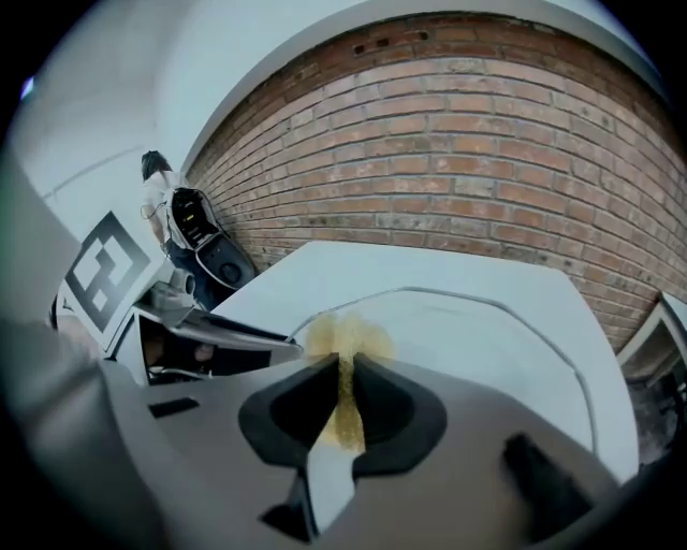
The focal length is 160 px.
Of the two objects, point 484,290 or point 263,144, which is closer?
point 484,290

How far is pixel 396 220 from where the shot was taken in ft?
1.72

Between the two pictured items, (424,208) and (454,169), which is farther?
(424,208)

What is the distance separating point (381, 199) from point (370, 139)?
0.20 metres

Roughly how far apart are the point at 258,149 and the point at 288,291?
0.77 m

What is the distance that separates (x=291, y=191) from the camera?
0.67 metres

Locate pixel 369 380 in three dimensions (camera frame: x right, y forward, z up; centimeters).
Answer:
(1.4, 8.3, -6.0)

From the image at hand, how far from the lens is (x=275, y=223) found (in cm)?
84.6

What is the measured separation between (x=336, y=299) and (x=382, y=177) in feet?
1.36

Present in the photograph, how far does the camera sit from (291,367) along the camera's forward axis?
0.265 feet

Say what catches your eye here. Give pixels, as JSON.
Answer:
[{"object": "yellow sponge", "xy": [347, 335]}]

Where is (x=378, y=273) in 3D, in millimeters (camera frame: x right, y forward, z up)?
(76, 361, 4)

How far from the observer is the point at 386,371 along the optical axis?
0.256 feet

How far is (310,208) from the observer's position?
2.211 ft

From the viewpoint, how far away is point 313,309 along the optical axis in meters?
0.29

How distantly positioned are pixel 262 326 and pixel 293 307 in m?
0.07

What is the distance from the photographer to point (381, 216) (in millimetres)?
541

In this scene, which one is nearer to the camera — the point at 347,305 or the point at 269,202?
the point at 347,305
